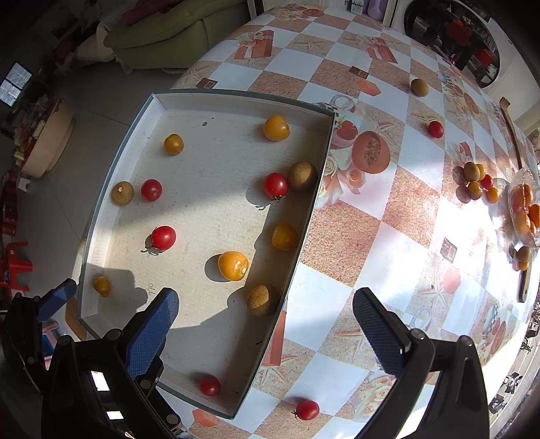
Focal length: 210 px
Relative to the camera, point x=150, y=356 sits at a depth of 7.2 centimetres.
The distance between the camera and point x=370, y=276 comes out to 16.5 centimetres.
Of point x=271, y=390 and point x=211, y=136, nearest the camera position is point x=271, y=390.
From the lens, point x=284, y=107 is about 17.4 centimetres away.
The image puts point x=179, y=388 at a depth of 14.4 centimetres.
